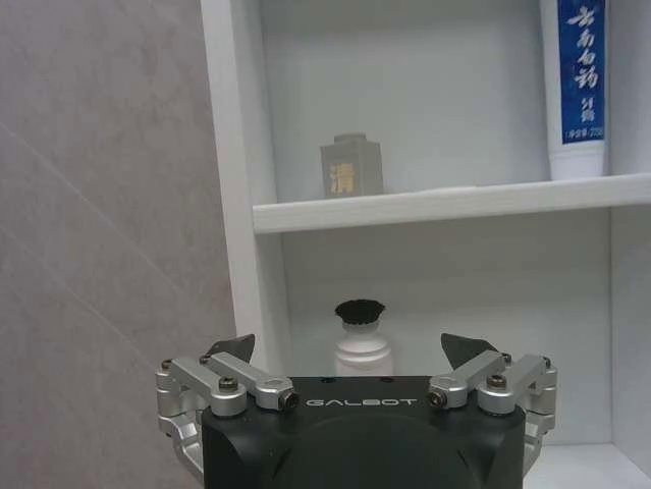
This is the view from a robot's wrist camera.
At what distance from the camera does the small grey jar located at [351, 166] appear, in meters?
Maybe 0.273m.

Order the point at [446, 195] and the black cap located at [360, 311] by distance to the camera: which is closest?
The point at [446, 195] sits closer.

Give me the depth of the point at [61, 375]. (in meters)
0.366m, roughly.

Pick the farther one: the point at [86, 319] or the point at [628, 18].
The point at [86, 319] is farther.

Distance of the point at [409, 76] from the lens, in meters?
Looks like 0.316m.

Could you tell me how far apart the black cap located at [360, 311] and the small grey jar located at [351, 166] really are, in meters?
Somewhere around 0.101m.

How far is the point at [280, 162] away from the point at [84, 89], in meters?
0.181m

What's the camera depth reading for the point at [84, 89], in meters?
Depth: 0.340m.

